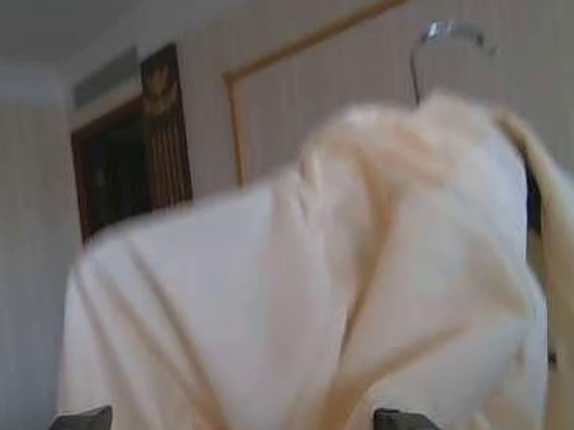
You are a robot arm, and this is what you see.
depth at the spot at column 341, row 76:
2.44 meters
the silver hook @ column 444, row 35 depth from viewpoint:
2.15 meters
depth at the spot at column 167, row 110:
3.17 meters
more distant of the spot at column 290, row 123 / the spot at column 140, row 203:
The spot at column 140, row 203
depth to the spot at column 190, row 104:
3.07 meters
